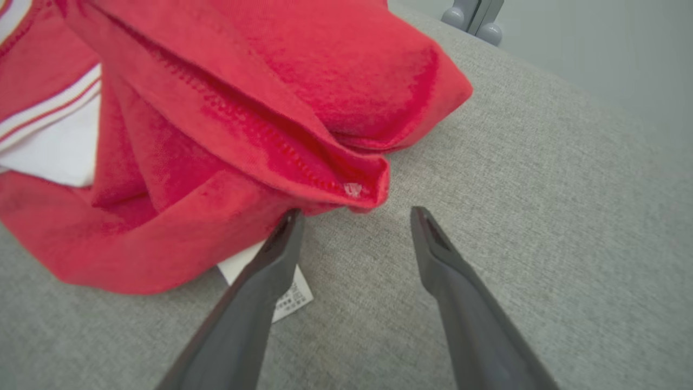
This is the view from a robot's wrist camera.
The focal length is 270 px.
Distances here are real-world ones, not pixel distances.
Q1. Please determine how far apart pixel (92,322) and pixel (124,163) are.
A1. 67 millimeters

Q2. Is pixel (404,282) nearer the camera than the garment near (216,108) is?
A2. nope

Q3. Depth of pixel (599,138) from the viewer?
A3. 166 millimeters

